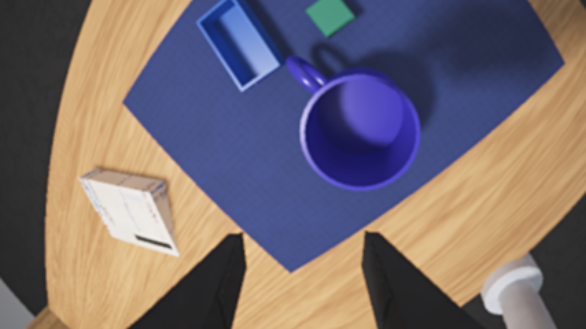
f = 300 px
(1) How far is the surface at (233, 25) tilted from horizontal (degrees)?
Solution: 0
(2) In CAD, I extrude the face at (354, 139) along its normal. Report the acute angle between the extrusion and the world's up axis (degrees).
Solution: 0
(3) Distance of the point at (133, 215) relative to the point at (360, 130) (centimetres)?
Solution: 31.9
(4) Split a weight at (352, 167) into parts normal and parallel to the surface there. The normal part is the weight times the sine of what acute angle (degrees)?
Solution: 0
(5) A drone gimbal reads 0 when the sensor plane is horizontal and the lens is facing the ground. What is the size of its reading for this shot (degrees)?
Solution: 26
